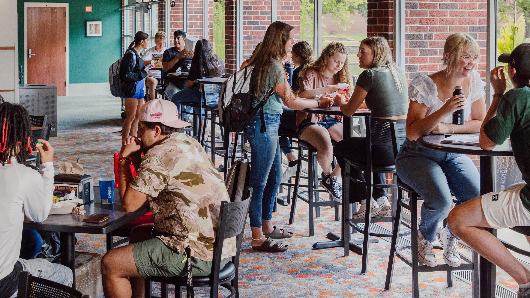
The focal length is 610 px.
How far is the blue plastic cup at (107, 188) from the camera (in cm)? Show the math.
Edge pixels: (106, 177), (109, 203)
True size ≈ 12.1 cm
Apparent size = √((109 − 106)² + (203 − 177)²) = 26 px
Depth = focal length × true size ÷ apparent size = 610 × 12.1 ÷ 26 = 283.9 cm
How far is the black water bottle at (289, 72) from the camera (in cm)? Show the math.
Edge pixels: (286, 62), (291, 86)
True size ≈ 26.2 cm
Apparent size = √((291 − 286)² + (86 − 62)²) = 25 px
Depth = focal length × true size ÷ apparent size = 610 × 26.2 ÷ 25 = 639.3 cm
